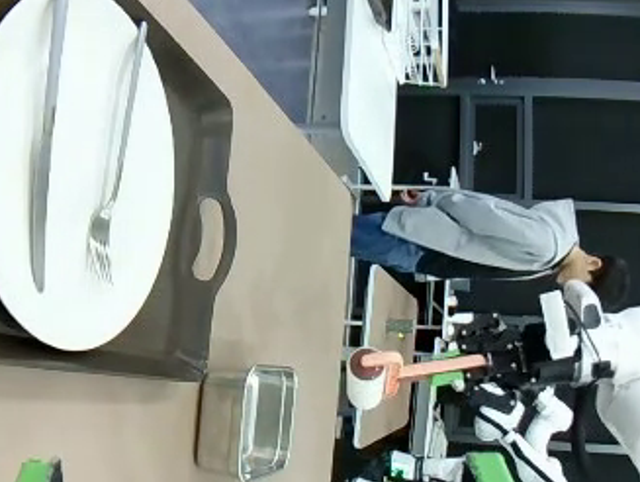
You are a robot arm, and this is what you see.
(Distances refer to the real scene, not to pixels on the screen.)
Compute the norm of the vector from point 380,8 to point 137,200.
approximately 1.33 m
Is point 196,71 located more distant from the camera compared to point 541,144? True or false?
false
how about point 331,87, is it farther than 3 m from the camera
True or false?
false
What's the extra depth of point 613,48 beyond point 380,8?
approximately 2.67 m
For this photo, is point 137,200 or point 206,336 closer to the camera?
point 137,200
